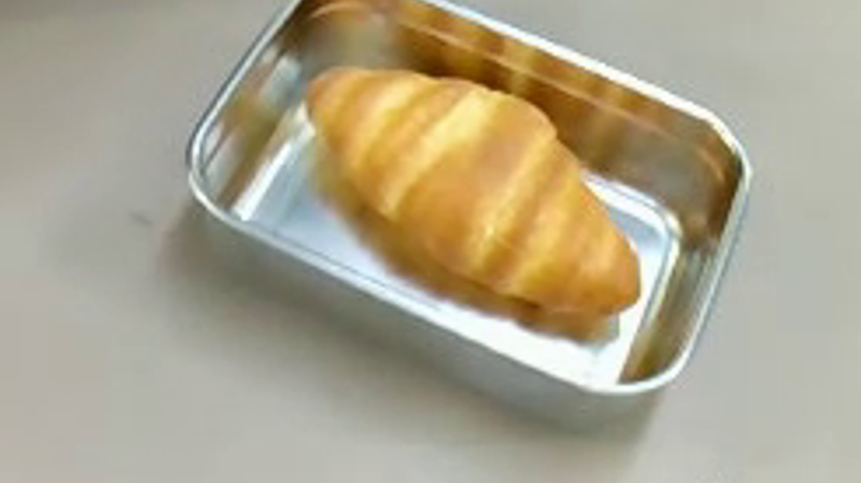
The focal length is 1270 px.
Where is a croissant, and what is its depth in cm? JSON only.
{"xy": [449, 162], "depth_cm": 45.7}
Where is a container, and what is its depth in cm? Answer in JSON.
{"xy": [666, 166], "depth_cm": 47.8}
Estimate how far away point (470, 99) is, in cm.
47.0
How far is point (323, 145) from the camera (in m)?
0.48
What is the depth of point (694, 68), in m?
0.54
